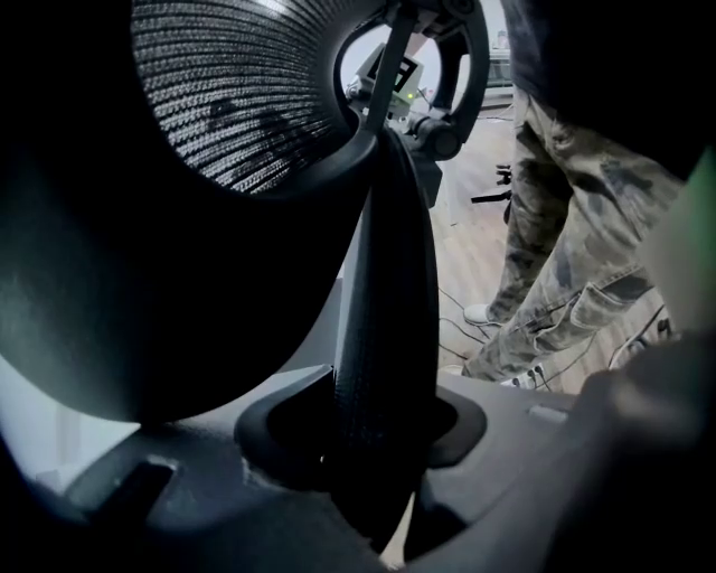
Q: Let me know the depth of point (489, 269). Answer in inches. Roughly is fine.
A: approximately 34 inches
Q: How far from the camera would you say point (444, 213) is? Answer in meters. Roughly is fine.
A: approximately 1.21 meters
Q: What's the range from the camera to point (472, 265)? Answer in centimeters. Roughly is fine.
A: approximately 93 centimeters
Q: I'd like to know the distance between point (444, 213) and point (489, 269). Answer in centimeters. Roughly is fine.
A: approximately 60 centimeters
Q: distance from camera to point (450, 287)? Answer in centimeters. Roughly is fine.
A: approximately 94 centimeters
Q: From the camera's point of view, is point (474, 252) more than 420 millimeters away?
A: yes
